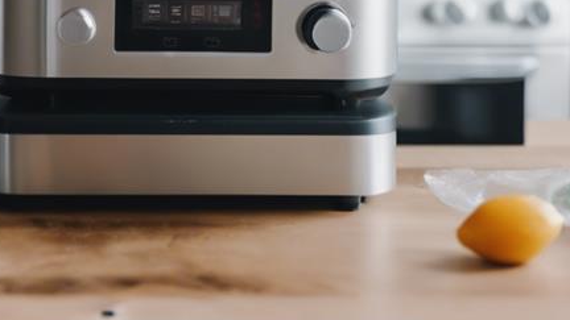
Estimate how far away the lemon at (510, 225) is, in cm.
108.6
